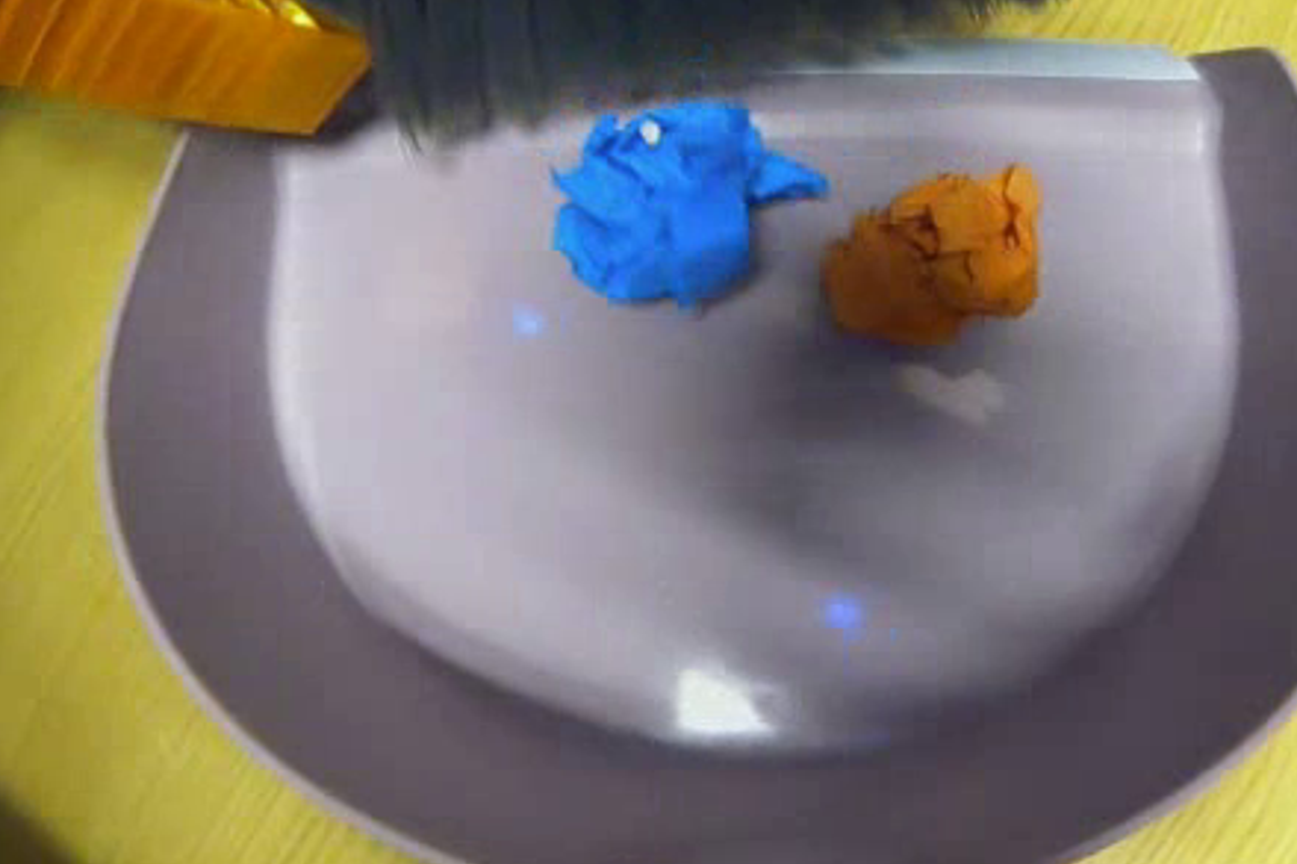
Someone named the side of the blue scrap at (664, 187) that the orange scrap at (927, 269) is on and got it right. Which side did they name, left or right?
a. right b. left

a. right

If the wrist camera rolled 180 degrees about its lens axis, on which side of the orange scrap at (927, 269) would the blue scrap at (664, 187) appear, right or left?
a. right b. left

a. right

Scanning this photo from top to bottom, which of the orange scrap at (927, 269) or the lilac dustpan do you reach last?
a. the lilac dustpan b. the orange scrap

a. the lilac dustpan

